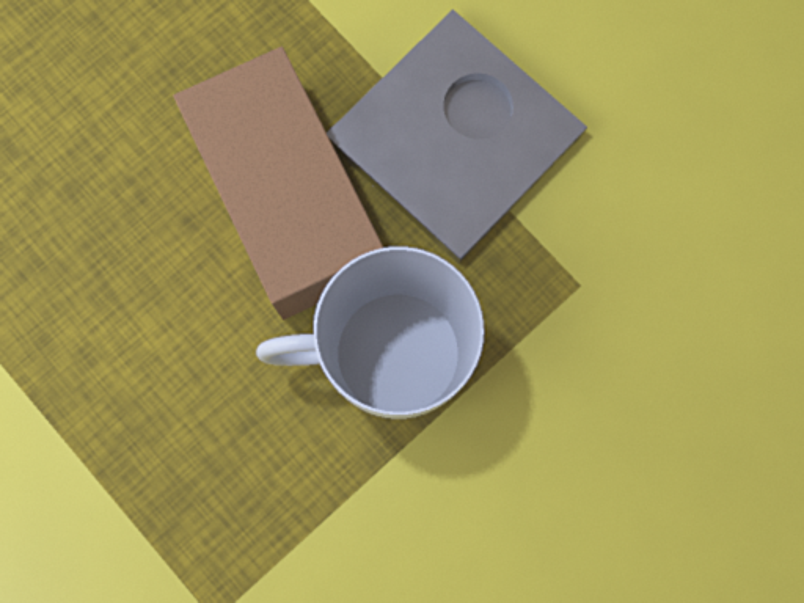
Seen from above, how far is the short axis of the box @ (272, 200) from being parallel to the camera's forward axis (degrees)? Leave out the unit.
64
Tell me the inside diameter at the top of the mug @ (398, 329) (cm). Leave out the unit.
9.4
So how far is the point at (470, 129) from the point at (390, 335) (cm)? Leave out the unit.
15.8
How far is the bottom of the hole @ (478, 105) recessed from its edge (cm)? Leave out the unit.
1.1
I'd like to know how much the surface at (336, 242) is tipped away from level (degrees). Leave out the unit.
0
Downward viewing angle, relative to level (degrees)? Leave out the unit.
79
